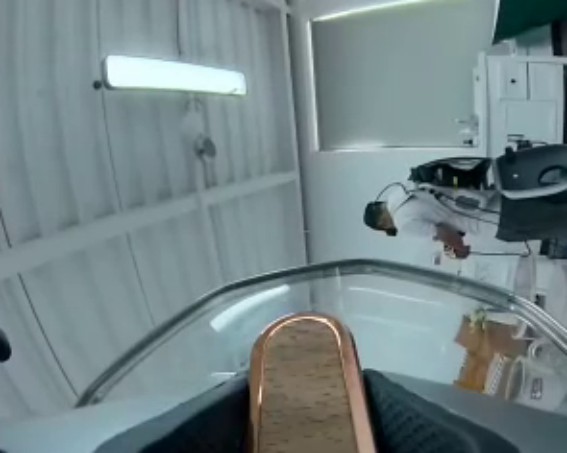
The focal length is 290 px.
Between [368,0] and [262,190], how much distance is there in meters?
2.322

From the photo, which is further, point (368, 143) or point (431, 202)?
point (368, 143)

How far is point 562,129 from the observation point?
5.030 ft

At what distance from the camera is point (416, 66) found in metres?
2.514

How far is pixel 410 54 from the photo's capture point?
8.255 ft

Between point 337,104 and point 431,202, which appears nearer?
point 431,202

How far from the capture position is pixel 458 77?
231.5 centimetres

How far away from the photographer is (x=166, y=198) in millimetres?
2149

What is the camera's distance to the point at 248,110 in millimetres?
2837

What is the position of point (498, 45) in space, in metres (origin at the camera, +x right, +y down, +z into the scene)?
(1.754, -1.542, 1.816)

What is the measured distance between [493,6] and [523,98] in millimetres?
1185

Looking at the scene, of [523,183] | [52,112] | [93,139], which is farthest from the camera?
[93,139]

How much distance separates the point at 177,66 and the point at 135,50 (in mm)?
441

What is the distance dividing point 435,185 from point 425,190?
6.0 cm

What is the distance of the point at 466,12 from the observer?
2.097 meters

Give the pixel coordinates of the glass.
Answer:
[466,306]

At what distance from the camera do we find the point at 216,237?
2598 mm

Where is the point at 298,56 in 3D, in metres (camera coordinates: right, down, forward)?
(0.151, -1.983, 3.114)
